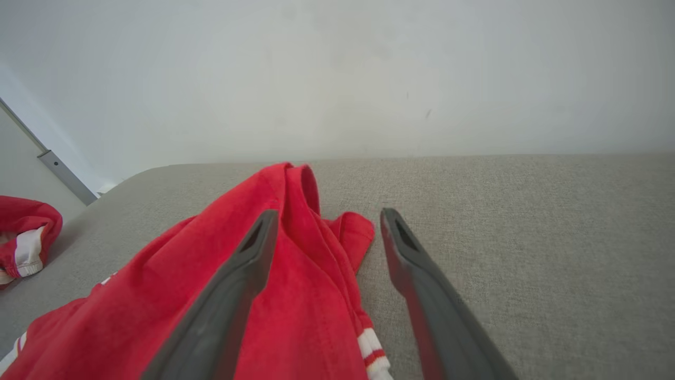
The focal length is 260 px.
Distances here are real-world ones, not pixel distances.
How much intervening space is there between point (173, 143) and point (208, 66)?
0.850ft

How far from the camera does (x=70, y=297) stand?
246mm

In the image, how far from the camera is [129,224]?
12.86 inches

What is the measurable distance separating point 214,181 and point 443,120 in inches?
14.14

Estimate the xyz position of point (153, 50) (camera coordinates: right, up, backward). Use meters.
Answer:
(-0.364, 0.274, -0.496)

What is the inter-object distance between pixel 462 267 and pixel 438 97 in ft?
0.954

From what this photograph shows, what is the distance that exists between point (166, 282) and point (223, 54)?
0.432 meters

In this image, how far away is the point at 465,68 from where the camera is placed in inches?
13.92

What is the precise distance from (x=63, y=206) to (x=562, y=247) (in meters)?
1.249

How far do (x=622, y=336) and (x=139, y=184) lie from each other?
602 millimetres

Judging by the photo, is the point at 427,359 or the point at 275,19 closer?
the point at 427,359

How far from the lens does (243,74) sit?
0.466 metres

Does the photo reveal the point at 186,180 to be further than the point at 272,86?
No

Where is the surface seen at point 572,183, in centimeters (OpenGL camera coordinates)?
(21.0, 0.5, -22.5)

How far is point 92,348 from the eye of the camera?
14.2cm

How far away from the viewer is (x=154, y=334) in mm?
154

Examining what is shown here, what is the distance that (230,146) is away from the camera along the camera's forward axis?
586 mm

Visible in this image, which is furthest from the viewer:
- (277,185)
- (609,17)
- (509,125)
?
(509,125)

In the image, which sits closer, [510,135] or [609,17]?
[609,17]

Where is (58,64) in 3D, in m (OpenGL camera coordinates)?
(-0.703, 0.313, -0.606)

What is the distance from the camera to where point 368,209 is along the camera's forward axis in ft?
0.816

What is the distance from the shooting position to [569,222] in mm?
190

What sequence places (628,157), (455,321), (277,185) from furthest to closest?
(628,157) > (277,185) > (455,321)
